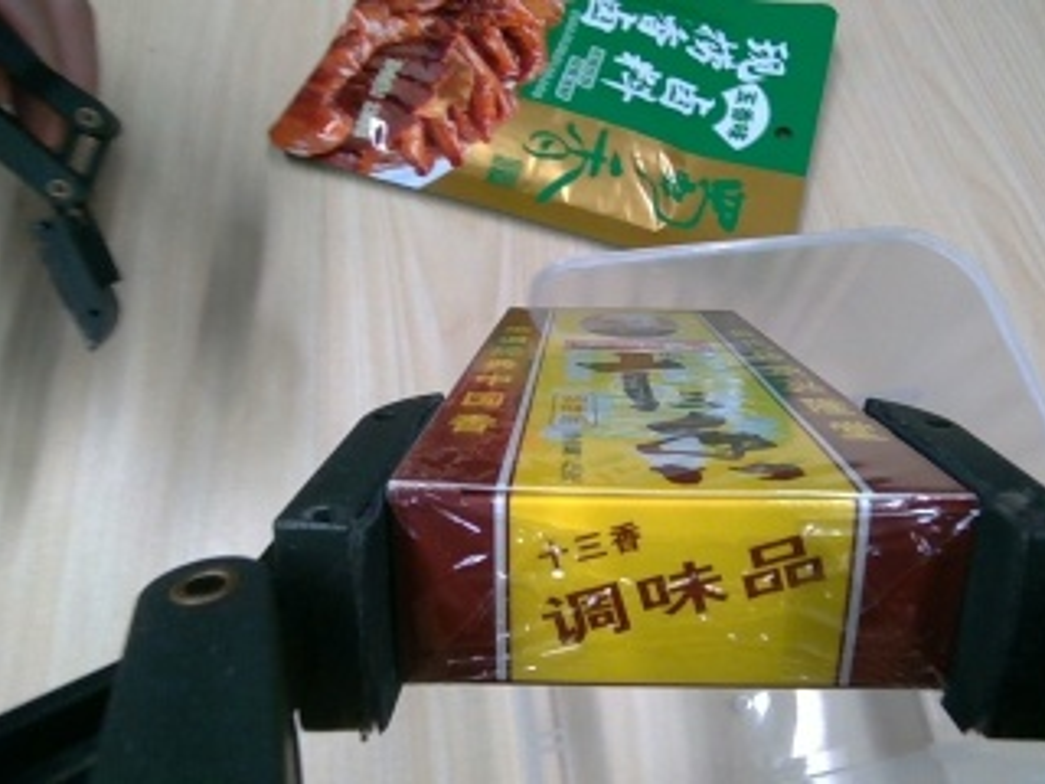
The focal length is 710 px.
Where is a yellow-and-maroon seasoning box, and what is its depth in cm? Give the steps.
Position in the image: (674, 527)
Endpoints: (390, 493), (974, 501)
Apparent span = √((974 − 390)² + (501 − 493)²) = 584 px
Actual span ≈ 5.7 cm
Distance = focal length × actual span / apparent span = 710 × 5.7 / 584 = 6.9 cm
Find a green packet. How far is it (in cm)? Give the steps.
Position in the image: (609, 119)
Endpoints: (275, 122), (814, 122)
Apparent span = 814 − 275 = 539 px
Actual span ≈ 24.3 cm
Distance = focal length × actual span / apparent span = 710 × 24.3 / 539 = 32.0 cm
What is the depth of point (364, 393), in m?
0.268
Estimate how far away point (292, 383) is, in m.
0.268
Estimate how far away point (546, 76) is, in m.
0.323
